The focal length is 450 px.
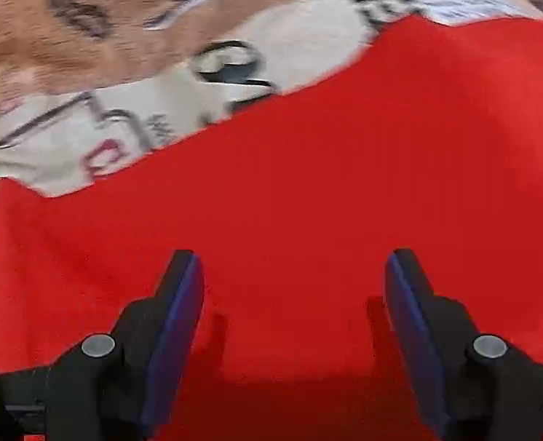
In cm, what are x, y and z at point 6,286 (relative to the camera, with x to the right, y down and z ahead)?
(-13.0, 3.7, 19.1)

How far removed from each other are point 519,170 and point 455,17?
0.155 m

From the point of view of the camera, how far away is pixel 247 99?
1.063ft

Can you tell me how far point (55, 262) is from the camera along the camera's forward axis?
20.2cm

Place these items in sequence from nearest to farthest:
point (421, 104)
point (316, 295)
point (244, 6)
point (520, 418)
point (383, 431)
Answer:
1. point (520, 418)
2. point (383, 431)
3. point (316, 295)
4. point (421, 104)
5. point (244, 6)

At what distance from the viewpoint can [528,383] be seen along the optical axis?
0.066 m

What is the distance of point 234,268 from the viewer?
19.2 centimetres

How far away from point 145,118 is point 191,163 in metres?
0.141

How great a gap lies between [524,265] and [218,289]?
0.125 metres

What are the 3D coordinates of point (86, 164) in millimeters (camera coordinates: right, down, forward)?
(-148, -40, 333)

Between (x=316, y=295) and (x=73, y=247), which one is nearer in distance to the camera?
(x=316, y=295)

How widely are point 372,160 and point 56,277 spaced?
160mm

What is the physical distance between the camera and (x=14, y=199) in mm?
219

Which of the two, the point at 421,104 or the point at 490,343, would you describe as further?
the point at 421,104

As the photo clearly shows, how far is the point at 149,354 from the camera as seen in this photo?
0.083 m

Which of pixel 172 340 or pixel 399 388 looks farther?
pixel 399 388

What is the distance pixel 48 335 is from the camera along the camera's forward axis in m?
0.180

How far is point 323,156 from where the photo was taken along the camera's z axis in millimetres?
211

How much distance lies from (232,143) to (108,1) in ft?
0.731

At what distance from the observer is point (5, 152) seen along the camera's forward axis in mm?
312

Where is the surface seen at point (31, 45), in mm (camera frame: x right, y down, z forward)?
(-204, -138, 316)

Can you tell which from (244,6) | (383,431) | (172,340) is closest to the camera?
(172,340)

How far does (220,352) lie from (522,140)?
0.159 m
